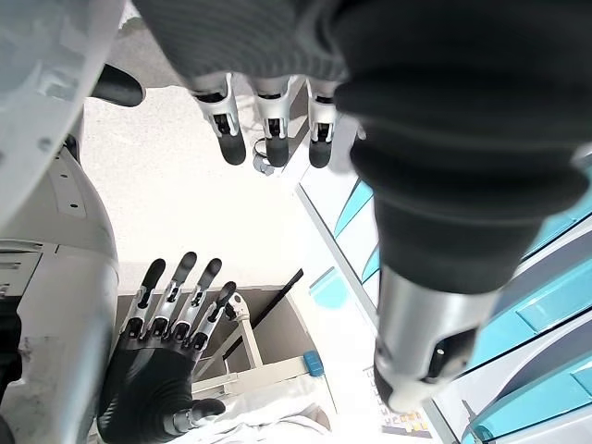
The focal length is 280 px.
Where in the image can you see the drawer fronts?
(546, 306)

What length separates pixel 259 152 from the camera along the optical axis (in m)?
0.82

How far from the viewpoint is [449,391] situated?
1.316 feet

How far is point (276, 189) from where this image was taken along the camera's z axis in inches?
40.16
